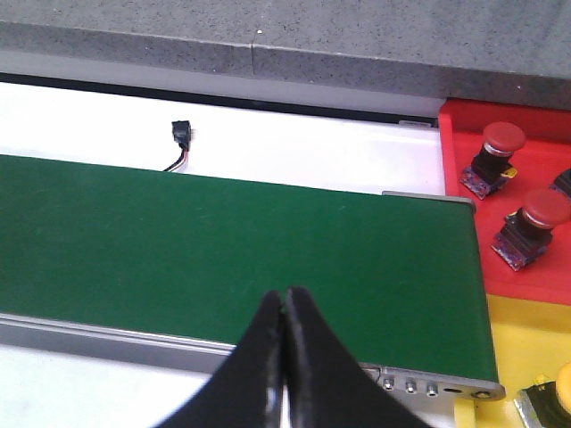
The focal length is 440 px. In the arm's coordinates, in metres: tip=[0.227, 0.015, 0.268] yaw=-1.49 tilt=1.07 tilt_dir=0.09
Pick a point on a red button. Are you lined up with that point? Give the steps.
Red button: pixel (502, 135)
Going straight down, the gripper lands: below the image
Error right in the image ≈ 0.196 m
Error up in the image ≈ 0.264 m
Image right, in the arm's axes = (cos(yaw), sin(yaw)) = (cos(-1.49), sin(-1.49)) = (0.081, -0.997)
Image up, in the arm's axes = (-sin(yaw), cos(yaw)) = (0.997, 0.081)
Move = error right × image right + error up × image up = 0.196 × (0.081, -0.997) + 0.264 × (0.997, 0.081) = (0.279, -0.174) m
New position = tip + move = (0.227, 0.015) + (0.279, -0.174) = (0.506, -0.159) m
Distance to move = √(0.279² + (-0.174)²) = 0.329 m
Lined up (within 0.02 m)? 0.329 ≥ 0.02, so no
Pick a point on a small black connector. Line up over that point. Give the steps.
Small black connector: pixel (181, 128)
Going straight down, the gripper lands: below the image
Error right in the image ≈ -0.128 m
Error up in the image ≈ 0.352 m
Image right, in the arm's axes = (cos(yaw), sin(yaw)) = (cos(-1.49), sin(-1.49)) = (0.081, -0.997)
Image up, in the arm's axes = (-sin(yaw), cos(yaw)) = (0.997, 0.081)
Move = error right × image right + error up × image up = -0.128 × (0.081, -0.997) + 0.352 × (0.997, 0.081) = (0.341, 0.156) m
New position = tip + move = (0.227, 0.015) + (0.341, 0.156) = (0.568, 0.171) m
Distance to move = √(0.341² + 0.156²) = 0.375 m
Lined up to begin with (within 0.02 m)? 0.375 ≥ 0.02, so no
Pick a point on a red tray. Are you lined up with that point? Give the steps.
Red tray: pixel (544, 281)
Going straight down, the gripper lands: below the image
Error right in the image ≈ 0.225 m
Error up in the image ≈ 0.156 m
Image right, in the arm's axes = (cos(yaw), sin(yaw)) = (cos(-1.49), sin(-1.49)) = (0.081, -0.997)
Image up, in the arm's axes = (-sin(yaw), cos(yaw)) = (0.997, 0.081)
Move = error right × image right + error up × image up = 0.225 × (0.081, -0.997) + 0.156 × (0.997, 0.081) = (0.174, -0.212) m
New position = tip + move = (0.227, 0.015) + (0.174, -0.212) = (0.401, -0.197) m
Distance to move = √(0.174² + (-0.212)²) = 0.274 m
Lined up (within 0.02 m)? 0.274 ≥ 0.02, so no
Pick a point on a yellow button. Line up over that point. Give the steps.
Yellow button: pixel (564, 378)
Going straight down, the gripper lands: below the image
Error right in the image ≈ 0.167 m
Error up in the image ≈ 0.047 m
Image right, in the arm's axes = (cos(yaw), sin(yaw)) = (cos(-1.49), sin(-1.49)) = (0.081, -0.997)
Image up, in the arm's axes = (-sin(yaw), cos(yaw)) = (0.997, 0.081)
Move = error right × image right + error up × image up = 0.167 × (0.081, -0.997) + 0.047 × (0.997, 0.081) = (0.060, -0.163) m
New position = tip + move = (0.227, 0.015) + (0.060, -0.163) = (0.287, -0.148) m
Distance to move = √(0.060² + (-0.163)²) = 0.174 m
Lined up to begin with (within 0.02 m)? 0.174 ≥ 0.02, so no
